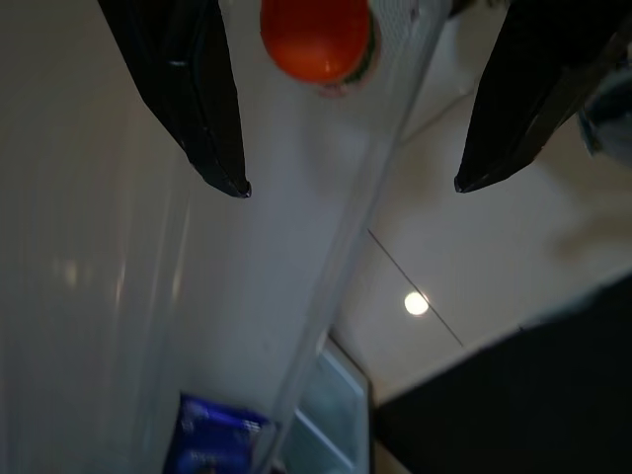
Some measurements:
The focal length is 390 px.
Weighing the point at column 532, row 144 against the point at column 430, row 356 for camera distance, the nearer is the point at column 532, row 144.
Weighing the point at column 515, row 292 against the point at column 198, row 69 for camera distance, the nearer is the point at column 198, row 69.
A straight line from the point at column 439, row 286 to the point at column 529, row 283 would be 20.3 cm long.
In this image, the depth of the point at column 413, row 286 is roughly 90.0 cm.
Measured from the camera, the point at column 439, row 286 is 89.7 cm away.
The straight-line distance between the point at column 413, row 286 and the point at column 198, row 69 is 87.6 cm.
